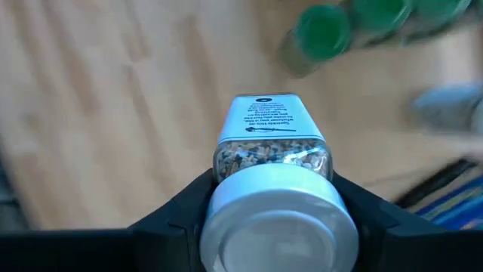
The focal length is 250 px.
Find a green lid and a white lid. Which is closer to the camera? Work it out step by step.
Green lid: at (322, 29), depth ≈ 19.3 cm
White lid: at (279, 229), depth ≈ 6.5 cm
Depths: 6.5 < 19.3
Closer: white lid
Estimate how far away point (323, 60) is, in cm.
20.1
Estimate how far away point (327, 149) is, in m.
0.087
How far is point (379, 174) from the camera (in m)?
0.317
